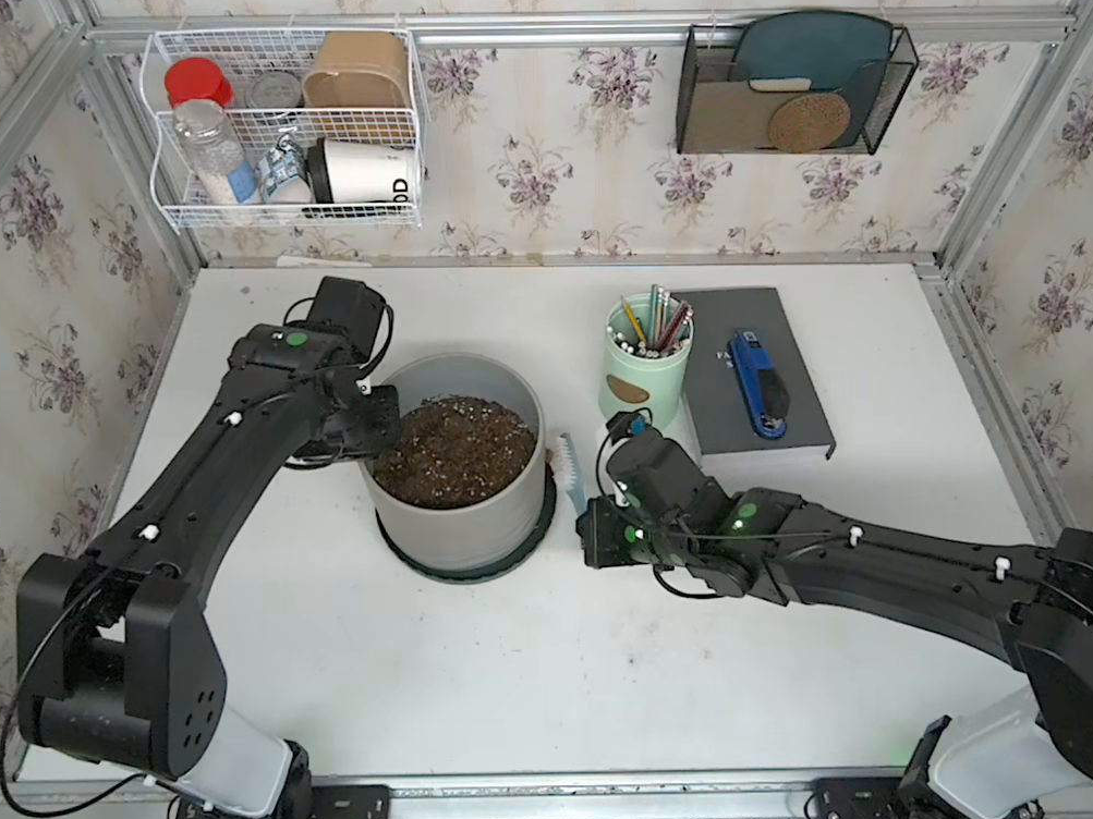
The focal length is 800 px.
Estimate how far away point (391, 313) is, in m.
0.730
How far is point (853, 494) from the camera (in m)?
0.976
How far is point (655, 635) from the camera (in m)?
0.870
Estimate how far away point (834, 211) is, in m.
1.223
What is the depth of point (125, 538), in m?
0.456
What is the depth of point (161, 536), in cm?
45.9
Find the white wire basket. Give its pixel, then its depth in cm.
(247, 135), 95.8 cm
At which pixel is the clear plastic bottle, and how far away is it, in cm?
(209, 145), 87.2 cm
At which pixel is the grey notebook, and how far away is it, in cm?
(751, 390), 101.0 cm
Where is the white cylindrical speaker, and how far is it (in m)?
(337, 172), 0.942 m
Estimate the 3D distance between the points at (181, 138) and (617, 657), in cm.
72.9
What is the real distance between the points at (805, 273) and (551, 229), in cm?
40.1
